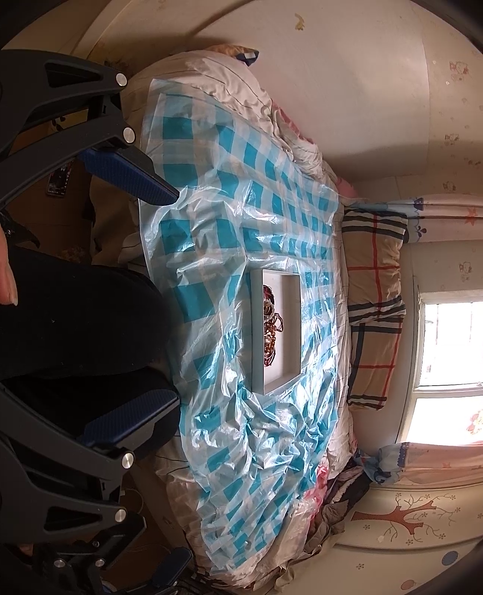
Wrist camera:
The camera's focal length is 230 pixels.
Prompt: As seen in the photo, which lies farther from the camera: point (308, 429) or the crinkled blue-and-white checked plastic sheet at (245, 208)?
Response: point (308, 429)

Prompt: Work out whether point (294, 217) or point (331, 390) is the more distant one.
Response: point (331, 390)

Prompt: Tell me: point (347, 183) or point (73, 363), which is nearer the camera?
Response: point (73, 363)

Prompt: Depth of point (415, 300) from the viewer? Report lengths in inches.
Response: 43

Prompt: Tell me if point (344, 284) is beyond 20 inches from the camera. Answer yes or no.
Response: Yes

